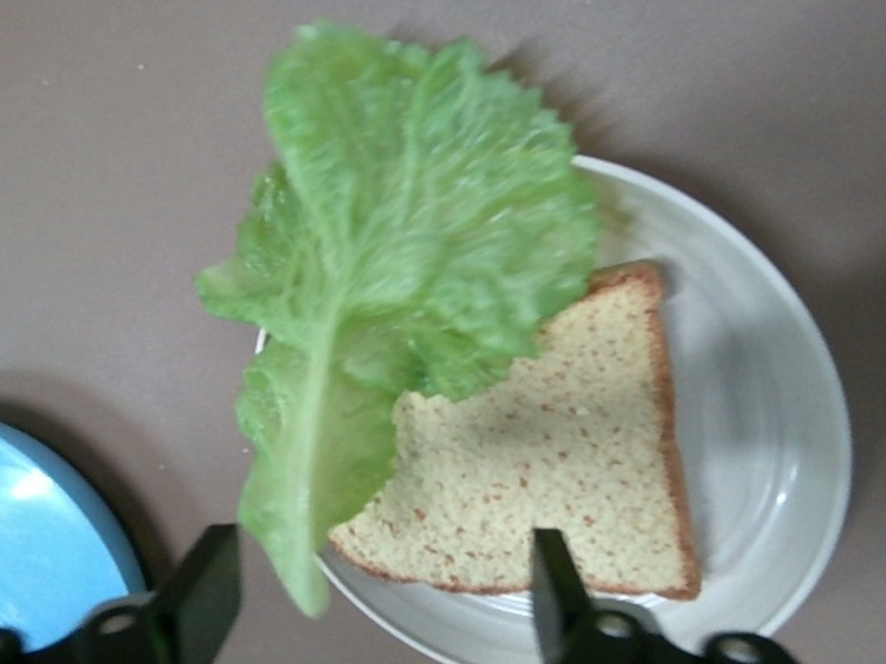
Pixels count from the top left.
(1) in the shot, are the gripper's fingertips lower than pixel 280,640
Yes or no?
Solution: no
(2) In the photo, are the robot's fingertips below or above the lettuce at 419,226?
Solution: below
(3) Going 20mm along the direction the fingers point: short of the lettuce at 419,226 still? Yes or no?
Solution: yes
